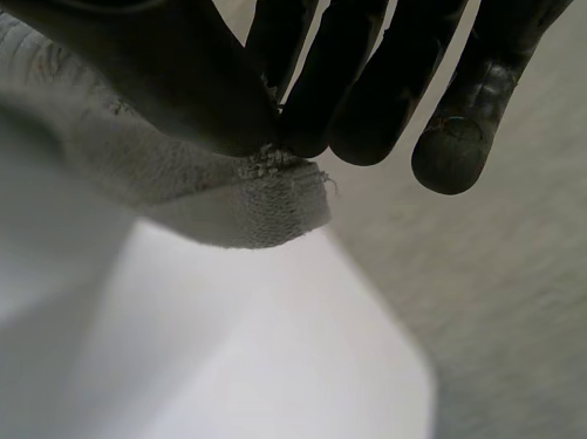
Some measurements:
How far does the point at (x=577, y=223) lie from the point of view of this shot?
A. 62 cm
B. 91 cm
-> A
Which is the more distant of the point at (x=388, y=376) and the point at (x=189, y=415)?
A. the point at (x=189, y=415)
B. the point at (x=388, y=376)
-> B
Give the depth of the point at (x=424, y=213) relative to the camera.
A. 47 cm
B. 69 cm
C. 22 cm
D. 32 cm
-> B
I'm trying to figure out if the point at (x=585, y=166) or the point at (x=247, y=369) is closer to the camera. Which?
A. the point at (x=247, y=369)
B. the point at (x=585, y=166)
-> A
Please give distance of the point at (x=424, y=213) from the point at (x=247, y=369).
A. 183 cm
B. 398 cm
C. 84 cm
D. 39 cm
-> D
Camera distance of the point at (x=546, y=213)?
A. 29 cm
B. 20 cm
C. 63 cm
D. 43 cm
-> C
